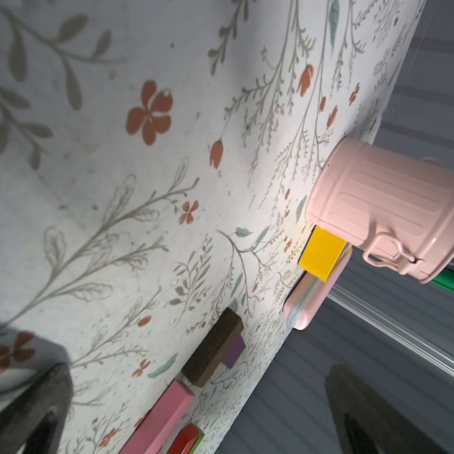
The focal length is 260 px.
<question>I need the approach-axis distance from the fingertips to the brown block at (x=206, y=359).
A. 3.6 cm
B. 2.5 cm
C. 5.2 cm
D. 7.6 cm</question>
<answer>D</answer>
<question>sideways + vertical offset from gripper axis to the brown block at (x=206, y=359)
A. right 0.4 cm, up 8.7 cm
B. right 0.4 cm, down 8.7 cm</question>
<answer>B</answer>
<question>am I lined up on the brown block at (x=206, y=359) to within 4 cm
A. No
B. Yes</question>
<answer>A</answer>
